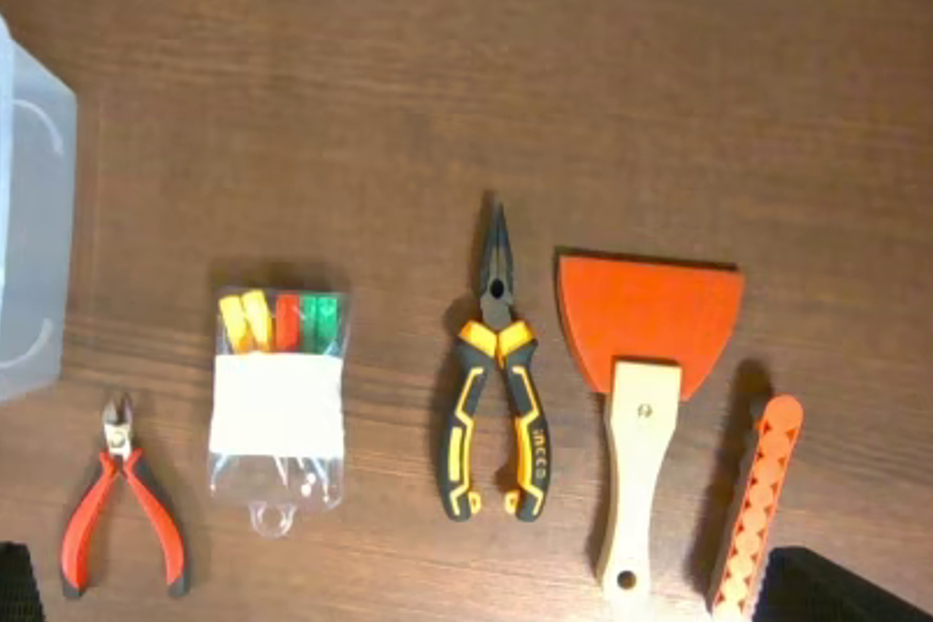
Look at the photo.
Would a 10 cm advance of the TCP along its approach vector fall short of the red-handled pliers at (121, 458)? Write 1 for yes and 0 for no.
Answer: 1
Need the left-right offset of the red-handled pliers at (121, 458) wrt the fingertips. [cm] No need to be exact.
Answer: 14 to the left
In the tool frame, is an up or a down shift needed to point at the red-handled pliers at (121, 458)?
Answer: down
